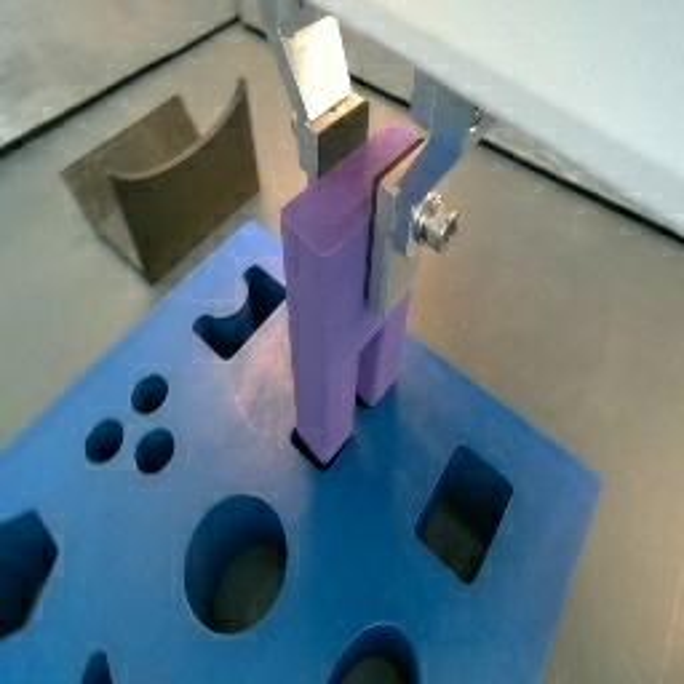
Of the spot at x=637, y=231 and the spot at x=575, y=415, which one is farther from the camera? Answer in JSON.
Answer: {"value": "spot at x=637, y=231"}
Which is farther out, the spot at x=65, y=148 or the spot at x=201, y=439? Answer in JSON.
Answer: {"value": "spot at x=65, y=148"}
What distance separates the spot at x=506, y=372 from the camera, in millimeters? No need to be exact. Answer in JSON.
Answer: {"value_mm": 275}
